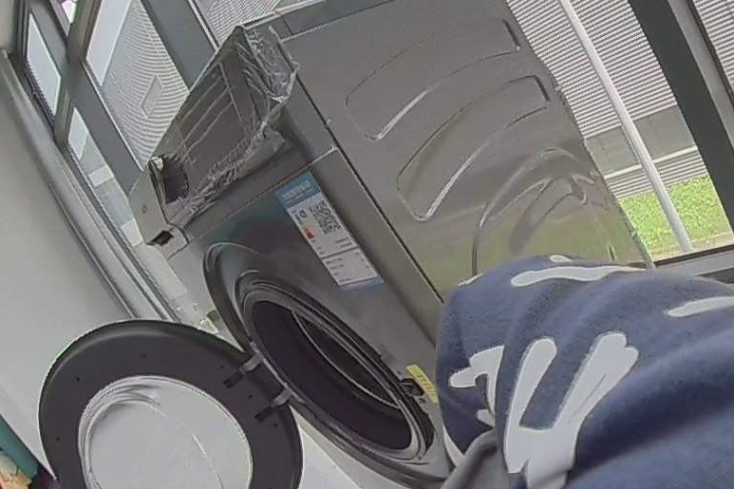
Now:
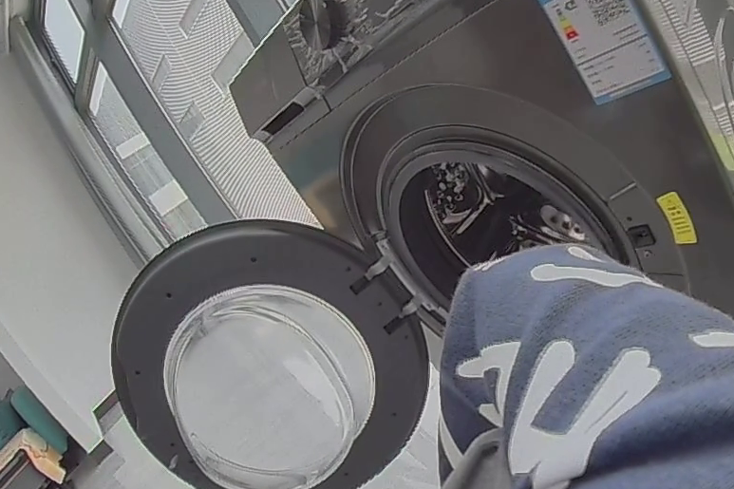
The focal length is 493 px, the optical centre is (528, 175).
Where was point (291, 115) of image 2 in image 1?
[165, 238]
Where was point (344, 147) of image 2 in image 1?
[204, 272]
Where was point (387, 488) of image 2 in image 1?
out of view
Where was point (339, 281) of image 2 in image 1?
[215, 376]
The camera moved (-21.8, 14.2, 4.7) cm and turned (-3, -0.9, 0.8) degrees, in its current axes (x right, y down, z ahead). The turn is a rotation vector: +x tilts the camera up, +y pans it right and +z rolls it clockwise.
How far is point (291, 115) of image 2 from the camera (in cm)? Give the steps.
Same point in image 1: (165, 238)
Lens distortion: too large to triangulate
Estimated depth ~ 59.4 cm
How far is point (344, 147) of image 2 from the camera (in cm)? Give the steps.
Same point in image 1: (204, 272)
Lens distortion: too large to triangulate
Estimated depth ~ 58.6 cm
